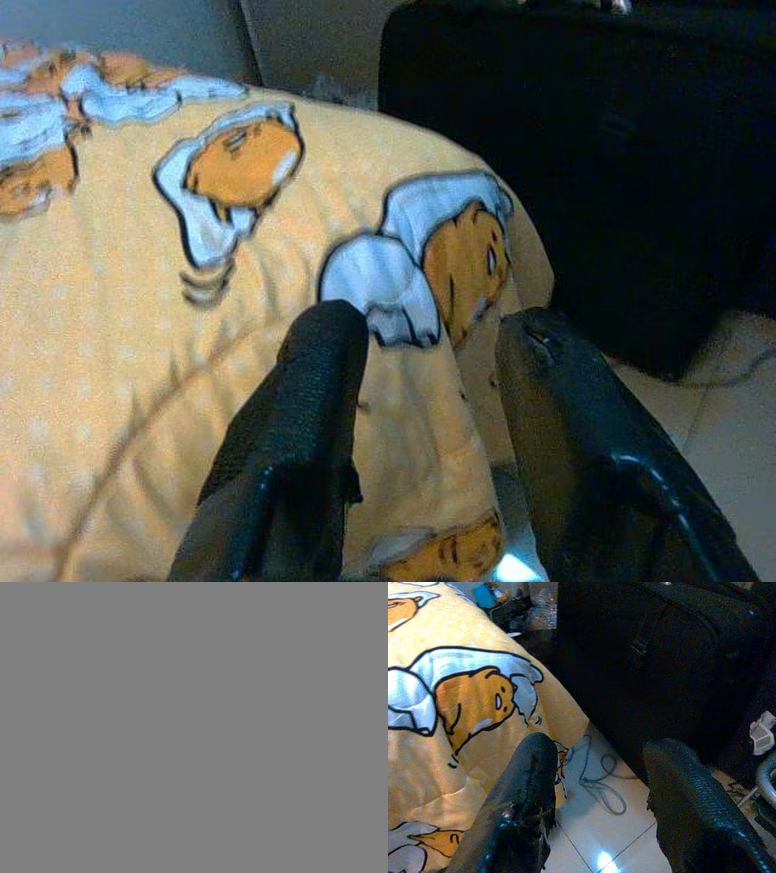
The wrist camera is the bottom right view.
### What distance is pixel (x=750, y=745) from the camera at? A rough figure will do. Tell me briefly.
The range from the camera to pixel (x=750, y=745) is 30 in.

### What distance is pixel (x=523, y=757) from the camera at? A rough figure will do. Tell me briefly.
The range from the camera to pixel (x=523, y=757) is 3 in.

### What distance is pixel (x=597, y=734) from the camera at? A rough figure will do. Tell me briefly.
The range from the camera to pixel (x=597, y=734) is 40 in.

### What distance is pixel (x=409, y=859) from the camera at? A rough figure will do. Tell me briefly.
The range from the camera to pixel (x=409, y=859) is 21 in.

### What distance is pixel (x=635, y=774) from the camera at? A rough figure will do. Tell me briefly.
The range from the camera to pixel (x=635, y=774) is 36 in.

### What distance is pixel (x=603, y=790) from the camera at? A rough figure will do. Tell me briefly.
The range from the camera to pixel (x=603, y=790) is 34 in.

